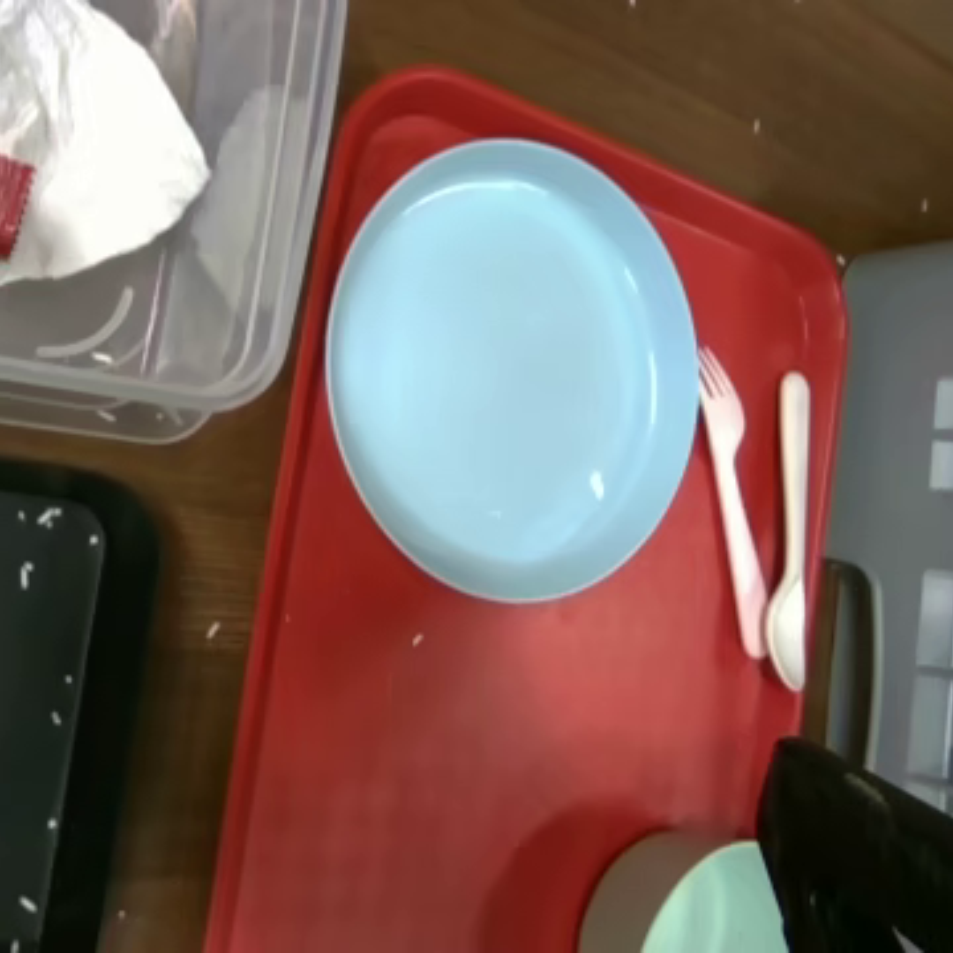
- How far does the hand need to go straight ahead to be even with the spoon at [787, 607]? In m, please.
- about 0.279 m
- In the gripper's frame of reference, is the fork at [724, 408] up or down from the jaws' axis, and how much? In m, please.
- down 0.078 m
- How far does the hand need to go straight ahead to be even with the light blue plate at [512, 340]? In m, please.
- about 0.283 m
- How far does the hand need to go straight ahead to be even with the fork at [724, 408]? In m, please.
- about 0.312 m
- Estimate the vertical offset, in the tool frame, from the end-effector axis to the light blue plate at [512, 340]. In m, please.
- down 0.035 m
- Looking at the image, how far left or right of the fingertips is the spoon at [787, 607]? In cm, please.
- right 21.4 cm
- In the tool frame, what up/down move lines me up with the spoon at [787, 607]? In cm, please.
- down 16.9 cm
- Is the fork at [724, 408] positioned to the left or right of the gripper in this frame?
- right
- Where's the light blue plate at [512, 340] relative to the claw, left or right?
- right
